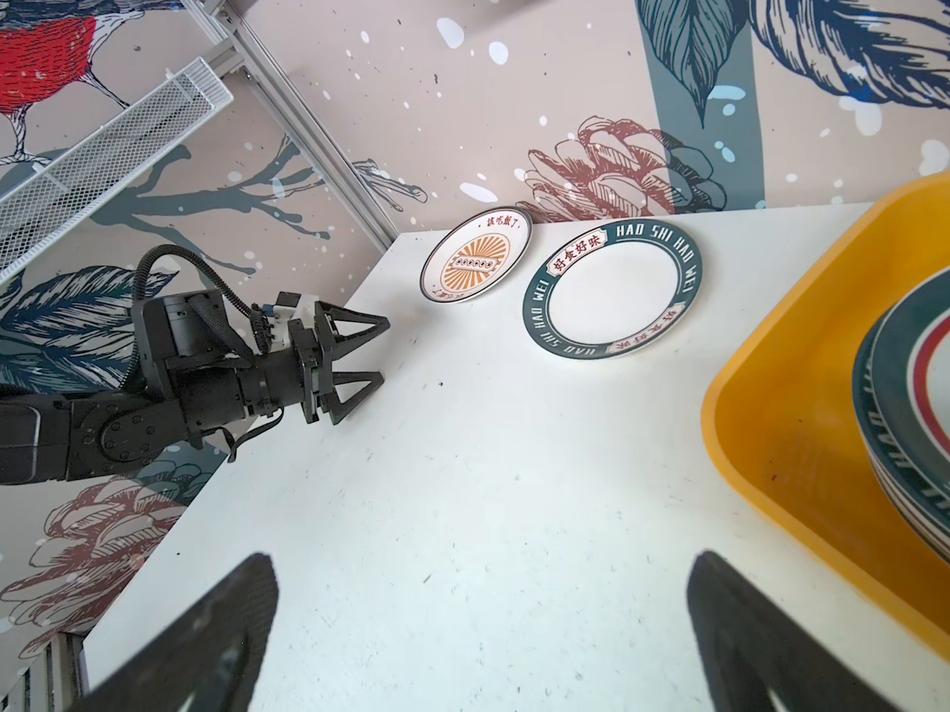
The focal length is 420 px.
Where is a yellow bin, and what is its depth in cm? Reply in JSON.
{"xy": [785, 444], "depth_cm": 27.4}
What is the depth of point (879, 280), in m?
0.286
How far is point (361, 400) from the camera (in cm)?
51.6
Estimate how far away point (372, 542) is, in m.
0.394
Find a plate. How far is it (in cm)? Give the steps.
Location: (474, 255)
Edges: (429, 299), (523, 210)
Apparent size = √((523 - 429)² + (299 - 210)²) = 129 px
True size ≈ 17.6 cm
Depth = focal length × true size / apparent size = 420 × 17.6 / 129 = 57.3 cm
